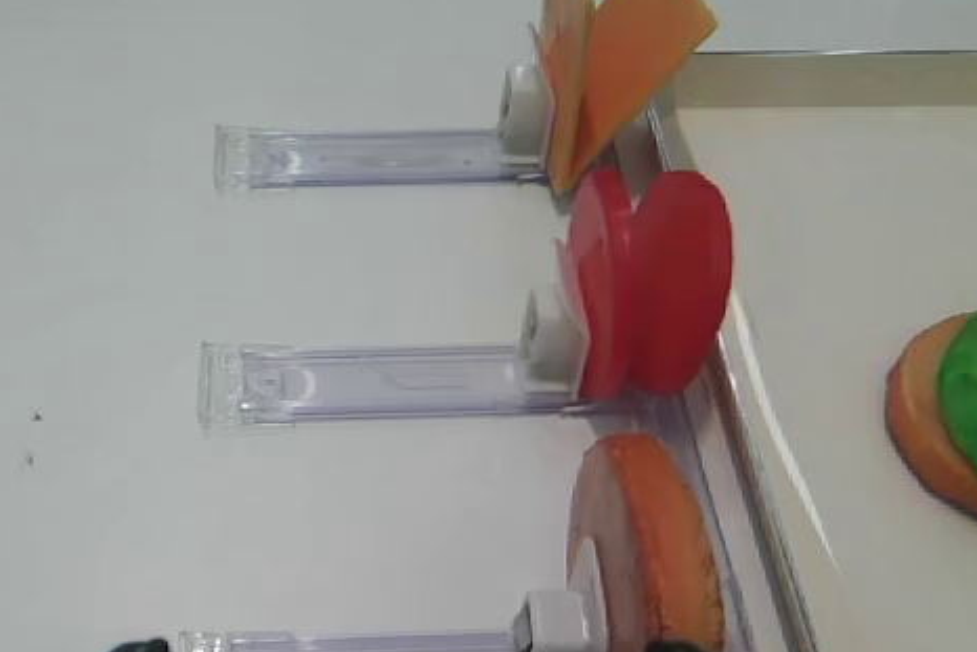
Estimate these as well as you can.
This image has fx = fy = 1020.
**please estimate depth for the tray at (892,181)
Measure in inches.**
19.0 inches

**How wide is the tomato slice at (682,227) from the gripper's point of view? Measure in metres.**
0.030 metres

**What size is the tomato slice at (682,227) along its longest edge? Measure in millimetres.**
77 millimetres

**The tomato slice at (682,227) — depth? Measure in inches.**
13.8 inches

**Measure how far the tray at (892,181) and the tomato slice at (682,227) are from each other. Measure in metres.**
0.194 metres

